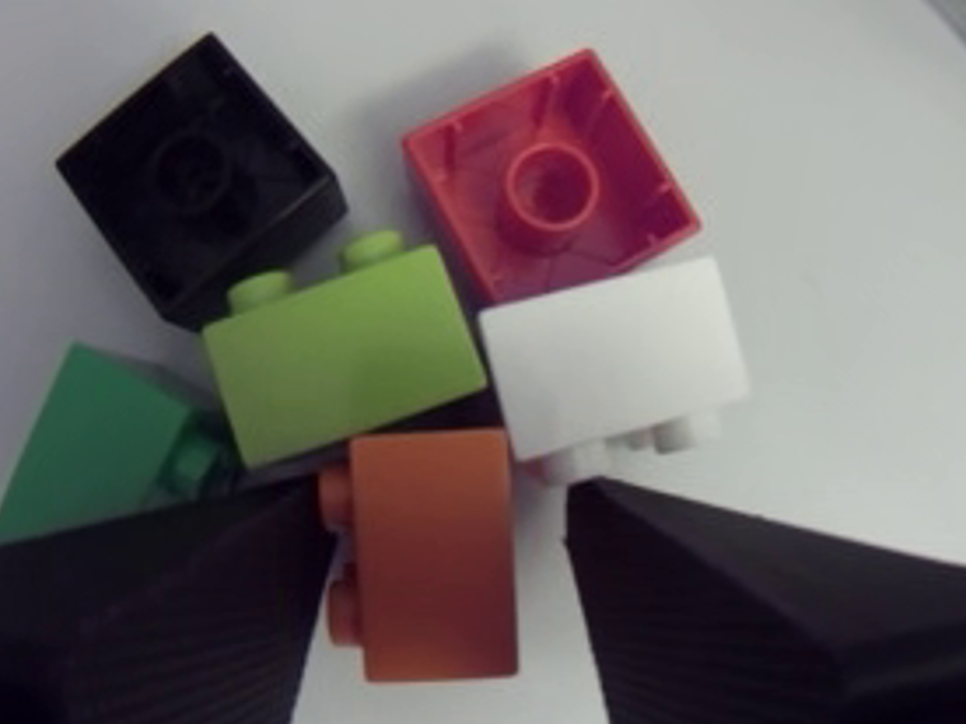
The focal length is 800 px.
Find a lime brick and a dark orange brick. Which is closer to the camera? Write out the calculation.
Lime brick: pixel (344, 358), depth ≈ 9.6 cm
Dark orange brick: pixel (432, 554), depth ≈ 11.7 cm
Comparison: 9.6 < 11.7
Answer: lime brick
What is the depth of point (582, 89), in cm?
11.6
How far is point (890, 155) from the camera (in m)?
0.137
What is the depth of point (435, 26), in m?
0.139
